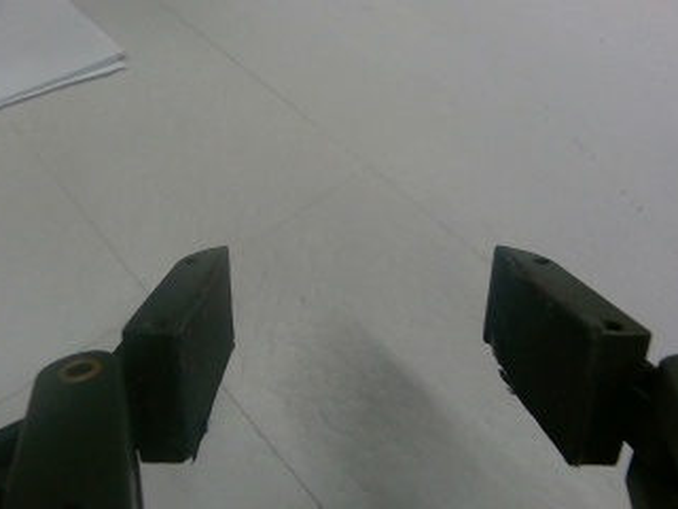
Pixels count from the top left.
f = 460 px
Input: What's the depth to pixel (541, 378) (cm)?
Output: 8.1
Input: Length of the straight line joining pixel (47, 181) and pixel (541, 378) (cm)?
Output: 16.0
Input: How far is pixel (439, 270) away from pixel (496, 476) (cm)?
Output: 6.3
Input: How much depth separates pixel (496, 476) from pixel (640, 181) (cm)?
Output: 7.5
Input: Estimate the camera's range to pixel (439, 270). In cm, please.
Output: 15.5
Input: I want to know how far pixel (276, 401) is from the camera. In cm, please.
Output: 12.3
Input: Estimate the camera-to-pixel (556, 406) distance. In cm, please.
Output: 7.7
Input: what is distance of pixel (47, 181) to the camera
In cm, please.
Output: 15.3
